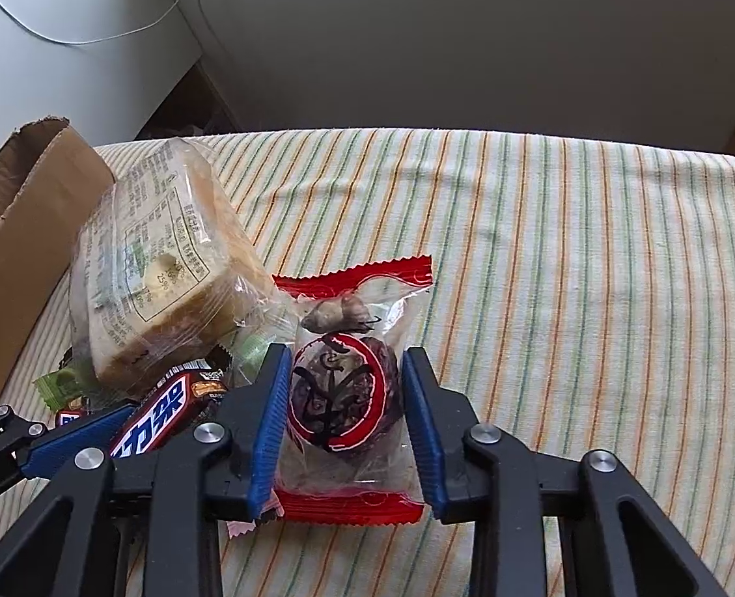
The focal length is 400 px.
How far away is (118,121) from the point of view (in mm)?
480

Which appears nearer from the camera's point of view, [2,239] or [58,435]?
[58,435]

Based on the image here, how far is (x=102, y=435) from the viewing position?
122 mm

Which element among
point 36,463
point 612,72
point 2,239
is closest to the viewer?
point 36,463

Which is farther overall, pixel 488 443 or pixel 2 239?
pixel 2 239

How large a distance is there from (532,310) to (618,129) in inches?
22.32

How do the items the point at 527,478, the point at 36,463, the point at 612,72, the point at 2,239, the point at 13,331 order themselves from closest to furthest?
1. the point at 527,478
2. the point at 36,463
3. the point at 2,239
4. the point at 13,331
5. the point at 612,72

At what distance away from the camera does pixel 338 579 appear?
0.110 m

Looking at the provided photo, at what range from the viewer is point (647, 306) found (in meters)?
0.122

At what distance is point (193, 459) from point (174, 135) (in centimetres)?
79.0

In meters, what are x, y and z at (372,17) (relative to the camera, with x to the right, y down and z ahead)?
(0.013, -0.391, 0.465)

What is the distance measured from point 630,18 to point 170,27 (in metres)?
0.715

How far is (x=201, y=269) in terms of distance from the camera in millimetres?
129

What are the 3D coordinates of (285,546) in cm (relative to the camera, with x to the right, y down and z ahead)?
(-2.6, 8.7, 11.9)

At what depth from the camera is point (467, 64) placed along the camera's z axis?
0.497 metres

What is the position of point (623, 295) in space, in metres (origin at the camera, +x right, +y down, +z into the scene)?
(0.095, 0.001, 0.127)

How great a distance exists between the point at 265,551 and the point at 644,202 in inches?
7.88

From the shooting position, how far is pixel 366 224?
0.169 m

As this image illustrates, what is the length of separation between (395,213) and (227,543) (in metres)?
0.149

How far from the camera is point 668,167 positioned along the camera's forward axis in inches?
5.49

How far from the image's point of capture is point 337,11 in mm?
467

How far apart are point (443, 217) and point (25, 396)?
25.8 cm

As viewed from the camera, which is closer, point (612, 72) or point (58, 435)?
point (58, 435)
